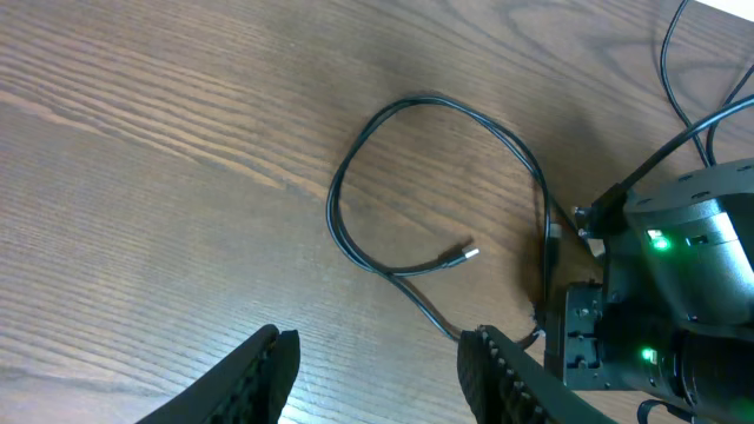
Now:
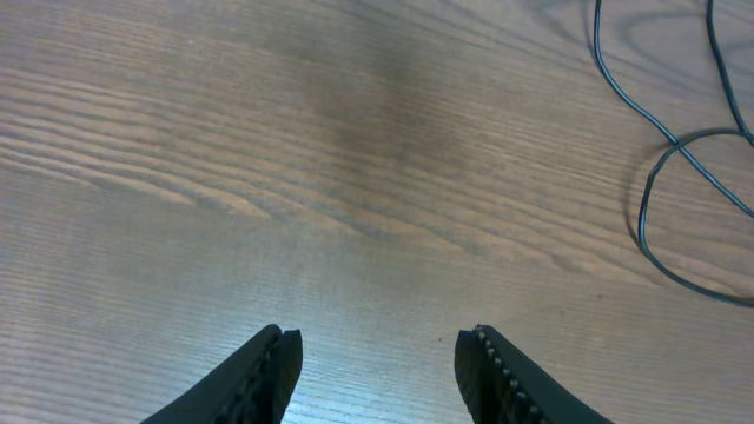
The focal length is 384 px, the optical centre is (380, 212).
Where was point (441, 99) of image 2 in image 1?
[507, 120]
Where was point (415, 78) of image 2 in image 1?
[485, 98]
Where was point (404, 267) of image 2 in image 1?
[463, 267]
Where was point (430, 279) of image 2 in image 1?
[485, 280]
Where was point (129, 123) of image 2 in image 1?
[232, 110]
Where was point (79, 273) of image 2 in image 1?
[177, 239]
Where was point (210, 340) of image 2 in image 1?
[286, 313]
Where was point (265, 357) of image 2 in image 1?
on the gripper
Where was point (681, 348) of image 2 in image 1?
hidden
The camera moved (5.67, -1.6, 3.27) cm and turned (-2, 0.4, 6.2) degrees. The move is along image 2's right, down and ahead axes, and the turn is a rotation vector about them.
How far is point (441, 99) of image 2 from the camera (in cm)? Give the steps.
Match in image 1: (507, 120)
Lens distortion: small
Without the rotation = (507, 120) rotated by (2, -0.4, -6.2) degrees = (494, 93)
Parallax in x = 494 - 441 = 53 px
Pixels from centre = 494 - 380 = 114 px
Depth = (focal length · move right - pixels from centre · move ahead) / parallax = (384 · 5.67 - 114 · 3.27) / 53 = (2177.28 - 372.78) / 53 = 1804.5 / 53 = 34.0 cm
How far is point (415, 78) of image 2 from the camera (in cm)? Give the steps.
Match in image 1: (485, 98)
Lens distortion: small
Without the rotation = (485, 98) rotated by (2, -0.4, -6.2) degrees = (470, 73)
Parallax in x = 470 - 415 = 55 px
Pixels from centre = 470 - 380 = 90 px
Depth = (focal length · move right - pixels from centre · move ahead) / parallax = (384 · 5.67 - 90 · 3.27) / 55 = (2177.28 - 294.3) / 55 = 1882.98 / 55 = 34.2 cm
